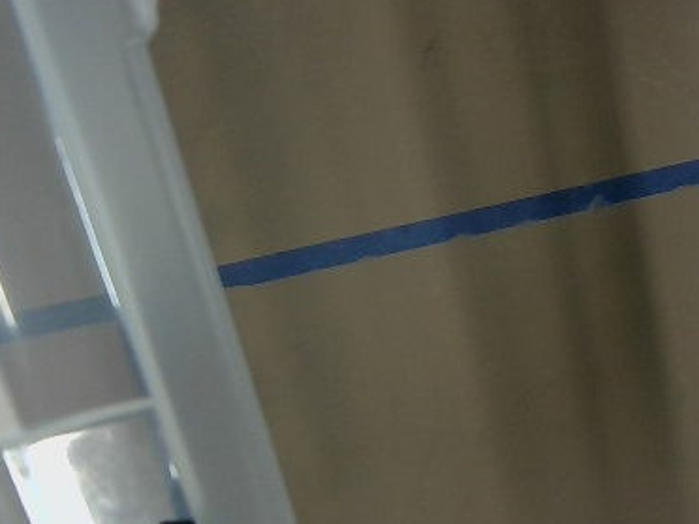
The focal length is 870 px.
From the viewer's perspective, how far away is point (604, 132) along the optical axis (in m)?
0.313

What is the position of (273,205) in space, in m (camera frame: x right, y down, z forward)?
(-0.027, -0.020, 0.314)

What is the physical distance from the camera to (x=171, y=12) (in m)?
0.290

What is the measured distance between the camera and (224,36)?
0.294 metres

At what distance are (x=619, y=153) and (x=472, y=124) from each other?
57mm

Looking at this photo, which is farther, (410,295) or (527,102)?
(410,295)

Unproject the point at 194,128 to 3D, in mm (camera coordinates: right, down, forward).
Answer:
(-53, -46, 303)

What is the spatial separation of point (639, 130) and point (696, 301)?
7.4cm

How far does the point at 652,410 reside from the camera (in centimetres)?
35.1

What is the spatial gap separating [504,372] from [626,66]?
0.125m

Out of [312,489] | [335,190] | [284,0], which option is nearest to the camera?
[284,0]

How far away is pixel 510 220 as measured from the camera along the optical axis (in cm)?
32.2

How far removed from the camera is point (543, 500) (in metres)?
0.361

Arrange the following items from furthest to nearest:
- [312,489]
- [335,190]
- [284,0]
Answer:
1. [312,489]
2. [335,190]
3. [284,0]

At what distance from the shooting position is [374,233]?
320mm

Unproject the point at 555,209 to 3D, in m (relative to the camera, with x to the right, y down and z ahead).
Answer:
(0.077, -0.020, 0.321)

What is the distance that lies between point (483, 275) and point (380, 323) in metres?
0.043

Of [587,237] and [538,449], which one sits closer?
[587,237]

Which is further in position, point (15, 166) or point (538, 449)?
point (538, 449)

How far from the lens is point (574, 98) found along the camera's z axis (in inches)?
12.15

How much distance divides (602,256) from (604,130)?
0.160 feet

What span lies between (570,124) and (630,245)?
5.4 cm

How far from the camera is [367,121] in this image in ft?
1.005
